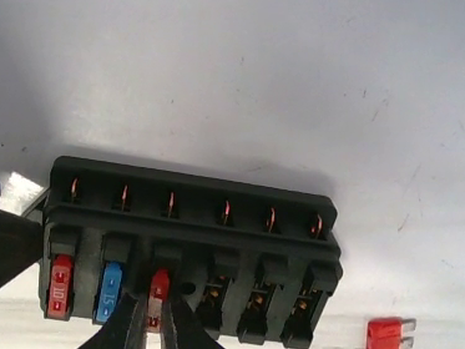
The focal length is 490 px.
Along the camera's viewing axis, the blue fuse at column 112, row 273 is 134 mm out.
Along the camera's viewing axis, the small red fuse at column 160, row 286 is 137 mm out.
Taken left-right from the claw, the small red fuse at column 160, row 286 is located 5 mm right.
